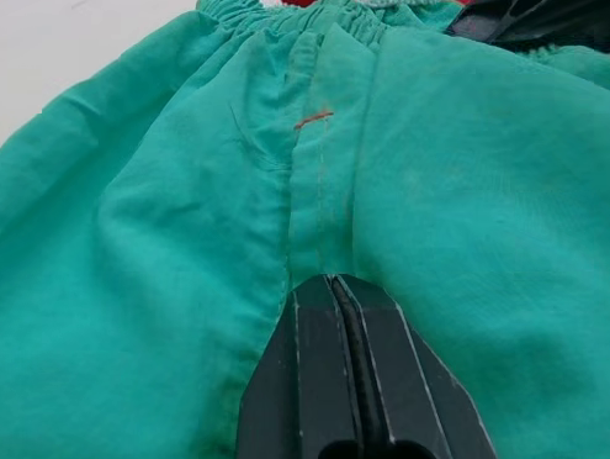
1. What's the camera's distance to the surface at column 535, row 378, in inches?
3.0 inches.
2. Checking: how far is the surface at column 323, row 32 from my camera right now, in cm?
15.2 centimeters.
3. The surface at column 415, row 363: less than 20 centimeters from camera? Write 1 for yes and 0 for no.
1
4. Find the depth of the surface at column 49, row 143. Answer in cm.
12.7 centimeters.
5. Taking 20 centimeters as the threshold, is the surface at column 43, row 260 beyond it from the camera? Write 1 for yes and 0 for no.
0
